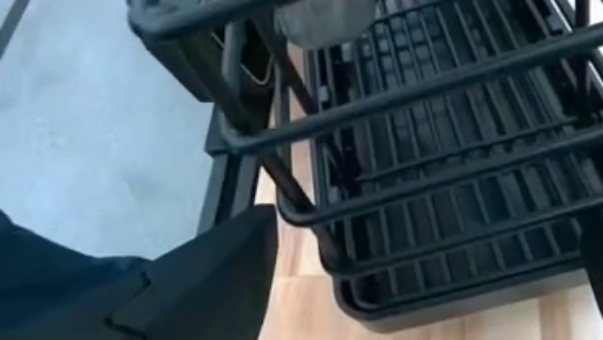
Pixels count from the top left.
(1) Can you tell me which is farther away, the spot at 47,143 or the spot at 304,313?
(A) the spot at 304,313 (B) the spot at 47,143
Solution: B
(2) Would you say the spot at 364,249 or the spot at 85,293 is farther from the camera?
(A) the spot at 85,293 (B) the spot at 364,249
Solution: A
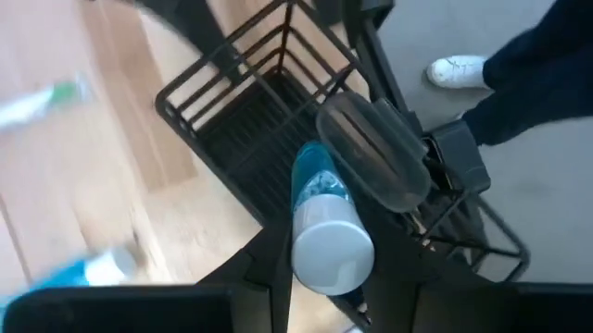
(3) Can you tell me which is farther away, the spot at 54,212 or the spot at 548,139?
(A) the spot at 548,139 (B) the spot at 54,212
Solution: A
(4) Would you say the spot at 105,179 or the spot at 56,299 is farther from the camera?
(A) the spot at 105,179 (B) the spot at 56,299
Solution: A
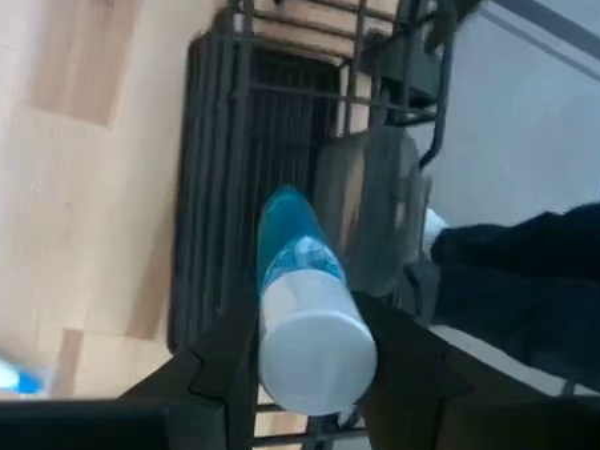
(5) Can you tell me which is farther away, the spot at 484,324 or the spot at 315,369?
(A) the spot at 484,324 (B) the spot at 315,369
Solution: A
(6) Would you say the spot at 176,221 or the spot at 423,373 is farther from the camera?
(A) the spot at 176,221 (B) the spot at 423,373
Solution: A
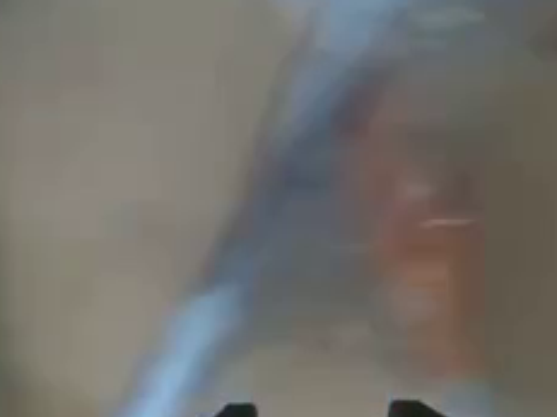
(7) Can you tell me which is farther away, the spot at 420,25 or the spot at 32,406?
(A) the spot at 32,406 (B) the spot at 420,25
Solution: A
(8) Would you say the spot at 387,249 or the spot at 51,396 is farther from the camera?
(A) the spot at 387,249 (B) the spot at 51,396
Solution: B
